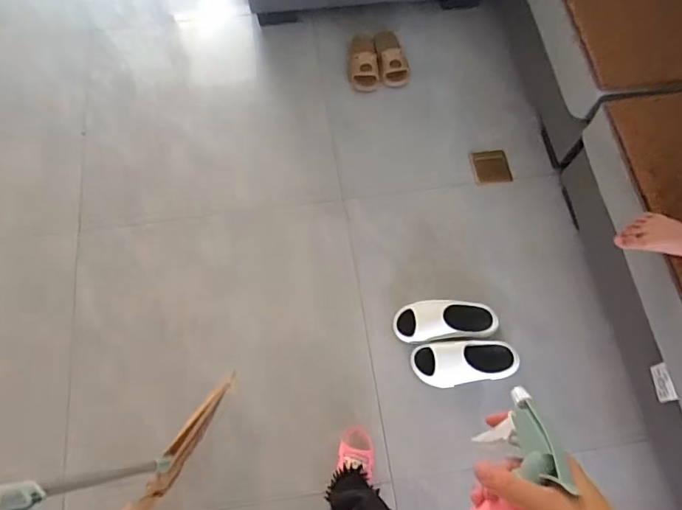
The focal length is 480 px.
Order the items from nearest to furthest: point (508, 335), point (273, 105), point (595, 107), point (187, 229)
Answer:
point (595, 107) < point (508, 335) < point (187, 229) < point (273, 105)

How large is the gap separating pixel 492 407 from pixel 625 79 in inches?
38.69

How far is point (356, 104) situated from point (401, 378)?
901 mm

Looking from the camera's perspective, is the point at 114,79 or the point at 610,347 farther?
the point at 114,79

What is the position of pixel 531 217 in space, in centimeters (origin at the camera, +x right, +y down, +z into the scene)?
(52.9, -10.6, 132.9)

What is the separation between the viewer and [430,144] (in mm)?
1541

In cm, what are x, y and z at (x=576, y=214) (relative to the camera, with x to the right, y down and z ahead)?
(66.0, -11.5, 133.6)

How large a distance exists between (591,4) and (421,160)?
25.02 inches

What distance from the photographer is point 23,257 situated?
1429 millimetres

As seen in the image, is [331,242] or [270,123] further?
[270,123]

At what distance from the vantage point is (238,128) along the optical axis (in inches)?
61.94

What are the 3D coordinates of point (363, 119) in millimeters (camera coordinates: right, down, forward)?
(75, -451, 1582)

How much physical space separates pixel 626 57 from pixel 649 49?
0.055 meters

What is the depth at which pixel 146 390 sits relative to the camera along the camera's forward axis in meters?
1.268

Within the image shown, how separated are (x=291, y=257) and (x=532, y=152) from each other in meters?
0.832

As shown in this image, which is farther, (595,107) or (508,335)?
(508,335)

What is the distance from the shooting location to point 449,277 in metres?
1.375

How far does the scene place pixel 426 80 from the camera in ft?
5.350

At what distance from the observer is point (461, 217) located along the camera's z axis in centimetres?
140.7

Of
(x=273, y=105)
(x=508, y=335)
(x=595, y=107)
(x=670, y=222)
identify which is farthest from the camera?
(x=273, y=105)

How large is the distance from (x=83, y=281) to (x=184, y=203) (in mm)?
367

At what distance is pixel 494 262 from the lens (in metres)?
1.335

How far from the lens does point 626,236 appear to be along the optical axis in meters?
1.016
